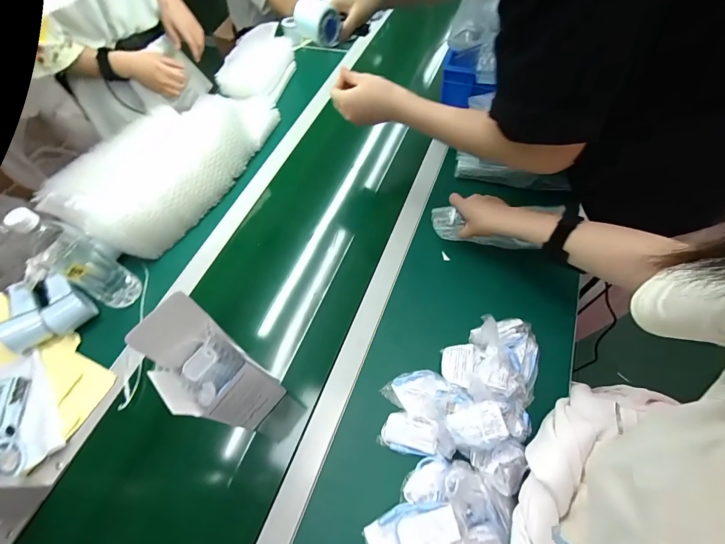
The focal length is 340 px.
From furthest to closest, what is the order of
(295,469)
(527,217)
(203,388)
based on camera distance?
1. (295,469)
2. (527,217)
3. (203,388)

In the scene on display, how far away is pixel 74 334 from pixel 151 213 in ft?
0.80

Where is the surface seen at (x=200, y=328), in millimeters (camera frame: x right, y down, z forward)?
(-185, 64, 388)

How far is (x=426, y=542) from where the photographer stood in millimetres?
389

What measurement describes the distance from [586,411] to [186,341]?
18.81 inches

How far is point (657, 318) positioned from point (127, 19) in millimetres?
1105

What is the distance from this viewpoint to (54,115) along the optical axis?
1339 mm

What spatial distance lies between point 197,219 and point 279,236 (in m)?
0.42

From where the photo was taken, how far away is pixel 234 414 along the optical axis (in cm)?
42.8

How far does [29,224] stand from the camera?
1.501 ft

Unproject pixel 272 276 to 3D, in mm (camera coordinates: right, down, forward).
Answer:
(-311, 16, 1181)

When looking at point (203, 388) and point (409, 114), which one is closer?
point (203, 388)

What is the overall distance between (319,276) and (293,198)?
0.25 metres

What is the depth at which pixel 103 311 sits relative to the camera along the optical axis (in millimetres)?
621

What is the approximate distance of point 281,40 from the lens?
0.94 m

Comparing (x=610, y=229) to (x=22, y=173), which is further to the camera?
(x=22, y=173)

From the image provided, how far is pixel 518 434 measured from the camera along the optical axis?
458mm

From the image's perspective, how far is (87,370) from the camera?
56.2cm

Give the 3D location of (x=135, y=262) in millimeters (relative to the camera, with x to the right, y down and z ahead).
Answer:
(-428, -17, 643)

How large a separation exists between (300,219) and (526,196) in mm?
657

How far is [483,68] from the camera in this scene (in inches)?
23.78

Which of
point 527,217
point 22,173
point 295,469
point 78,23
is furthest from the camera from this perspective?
point 22,173

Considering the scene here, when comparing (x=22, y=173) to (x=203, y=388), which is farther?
(x=22, y=173)
